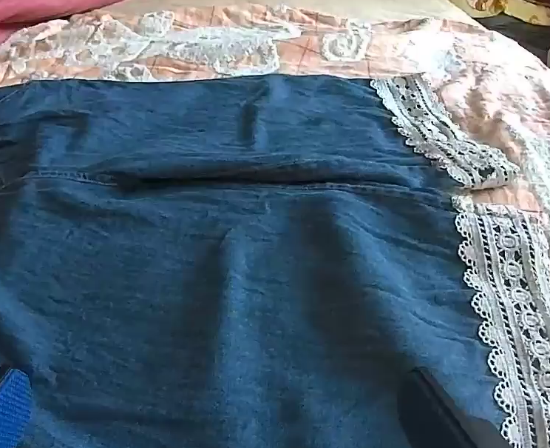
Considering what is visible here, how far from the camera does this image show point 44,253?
0.798 feet

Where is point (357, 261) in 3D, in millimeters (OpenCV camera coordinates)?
(45, 19, 241)

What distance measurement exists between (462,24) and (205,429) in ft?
2.517

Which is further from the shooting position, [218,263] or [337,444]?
[218,263]

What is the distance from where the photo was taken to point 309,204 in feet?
0.911

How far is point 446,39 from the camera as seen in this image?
634 mm

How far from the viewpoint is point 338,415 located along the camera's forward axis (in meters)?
0.185

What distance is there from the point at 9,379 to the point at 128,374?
0.115 meters

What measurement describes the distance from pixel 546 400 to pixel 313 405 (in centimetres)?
11.9

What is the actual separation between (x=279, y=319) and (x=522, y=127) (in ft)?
1.094

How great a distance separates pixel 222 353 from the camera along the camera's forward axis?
0.672 feet

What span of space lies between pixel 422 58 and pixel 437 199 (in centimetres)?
35.5

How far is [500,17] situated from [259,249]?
63.49 inches

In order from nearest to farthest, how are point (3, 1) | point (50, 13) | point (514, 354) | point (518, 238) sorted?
point (514, 354) < point (518, 238) < point (3, 1) < point (50, 13)

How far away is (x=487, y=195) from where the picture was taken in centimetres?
31.3

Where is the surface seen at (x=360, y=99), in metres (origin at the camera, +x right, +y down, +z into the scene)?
(0.085, -0.121, 0.429)

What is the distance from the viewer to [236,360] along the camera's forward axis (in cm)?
20.3

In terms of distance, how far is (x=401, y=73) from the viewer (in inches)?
19.76

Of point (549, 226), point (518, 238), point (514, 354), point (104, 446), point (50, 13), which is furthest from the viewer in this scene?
point (50, 13)

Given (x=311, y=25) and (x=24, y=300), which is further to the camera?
(x=311, y=25)

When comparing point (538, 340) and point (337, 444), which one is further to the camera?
point (538, 340)

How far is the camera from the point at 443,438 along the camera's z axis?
8.3cm

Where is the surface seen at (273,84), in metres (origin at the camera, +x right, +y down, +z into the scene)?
(0.000, -0.133, 0.420)
